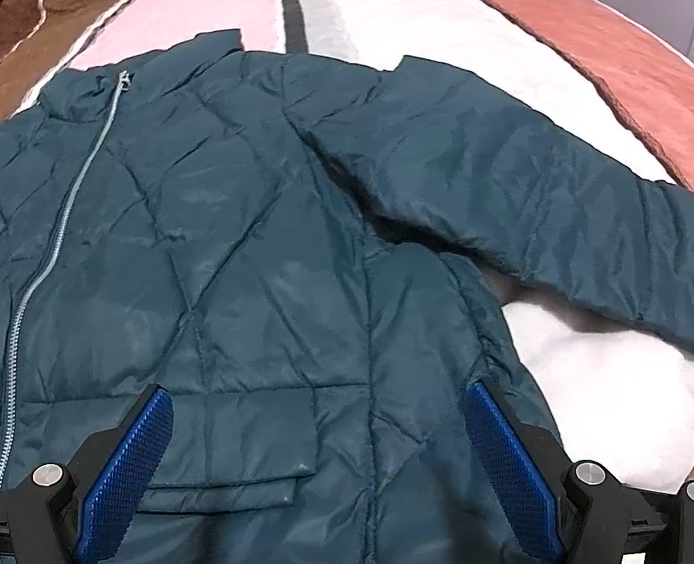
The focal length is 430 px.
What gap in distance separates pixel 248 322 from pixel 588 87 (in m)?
0.456

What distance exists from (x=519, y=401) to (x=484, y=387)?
3.43 inches

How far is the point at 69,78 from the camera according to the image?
348 millimetres

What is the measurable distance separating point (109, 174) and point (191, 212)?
100 mm

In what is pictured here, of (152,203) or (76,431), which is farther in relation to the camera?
(152,203)

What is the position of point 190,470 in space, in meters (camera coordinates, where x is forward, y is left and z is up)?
(0.164, 0.067, -0.082)

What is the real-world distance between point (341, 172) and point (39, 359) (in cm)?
21.8

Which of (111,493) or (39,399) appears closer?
(111,493)

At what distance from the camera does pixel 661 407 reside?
0.190 meters

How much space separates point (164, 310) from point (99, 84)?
30.3 cm

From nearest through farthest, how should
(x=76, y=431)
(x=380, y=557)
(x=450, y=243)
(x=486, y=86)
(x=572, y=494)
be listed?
(x=572, y=494)
(x=380, y=557)
(x=76, y=431)
(x=450, y=243)
(x=486, y=86)

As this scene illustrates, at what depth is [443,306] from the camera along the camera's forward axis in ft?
0.673

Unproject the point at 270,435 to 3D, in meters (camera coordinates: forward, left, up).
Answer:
(0.175, 0.032, -0.066)

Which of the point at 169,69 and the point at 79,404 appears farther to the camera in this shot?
the point at 169,69

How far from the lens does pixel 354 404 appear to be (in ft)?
0.615

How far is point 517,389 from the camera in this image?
18.1 cm

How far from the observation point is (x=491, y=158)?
0.264 metres

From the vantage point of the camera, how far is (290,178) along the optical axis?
28.2 centimetres

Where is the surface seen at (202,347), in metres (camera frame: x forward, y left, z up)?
(0.207, 0.073, -0.033)

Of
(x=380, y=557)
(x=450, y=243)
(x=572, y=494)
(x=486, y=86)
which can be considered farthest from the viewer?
(x=486, y=86)

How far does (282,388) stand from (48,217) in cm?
24.3

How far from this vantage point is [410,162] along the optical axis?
250mm

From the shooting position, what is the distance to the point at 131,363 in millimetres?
199
